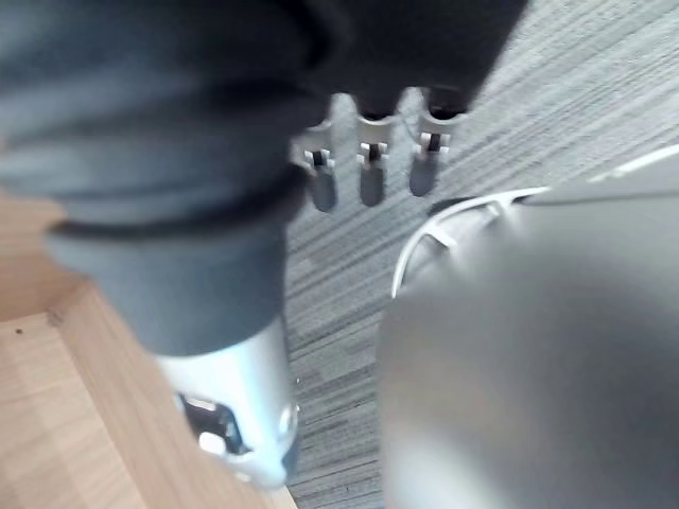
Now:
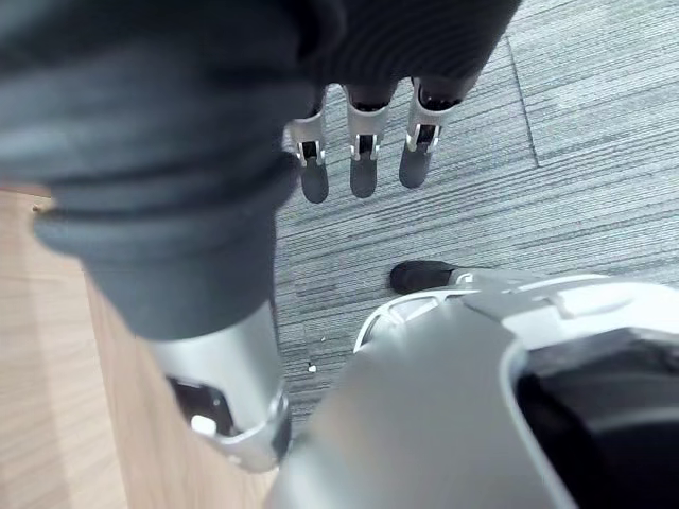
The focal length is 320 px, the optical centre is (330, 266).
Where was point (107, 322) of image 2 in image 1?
[110, 408]
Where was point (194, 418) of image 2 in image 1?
on the gripper
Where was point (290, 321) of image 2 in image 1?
hidden
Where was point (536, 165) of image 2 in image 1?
hidden
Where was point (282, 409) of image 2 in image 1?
on the gripper
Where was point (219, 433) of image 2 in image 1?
on the gripper
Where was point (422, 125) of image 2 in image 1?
on the gripper
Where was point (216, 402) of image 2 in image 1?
on the gripper
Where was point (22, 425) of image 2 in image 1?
out of view
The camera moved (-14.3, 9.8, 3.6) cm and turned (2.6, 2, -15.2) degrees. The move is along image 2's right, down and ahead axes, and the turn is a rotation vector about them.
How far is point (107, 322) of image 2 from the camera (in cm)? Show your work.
Same point in image 1: (110, 408)
Lens distortion: small
Corrected for the turn = (110, 408) rotated by (-2.6, -2, 15.2) degrees = (56, 362)
Disparity in x = 56 − 107 = -51 px
Pixels from centre = 56 − 330 = -274 px
Depth = (focal length × move right − pixels from centre × move ahead) ÷ disparity = (320 × (-14.3) − (-274) × 3.6) ÷ (-51) = (-4576 − (-986.4)) ÷ (-51) = -3589.6 ÷ (-51) = 70.4 cm
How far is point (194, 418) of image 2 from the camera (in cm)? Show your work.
Same point in image 1: it moves with the camera, so can't triangulate
Depth ≈ 6.5 cm
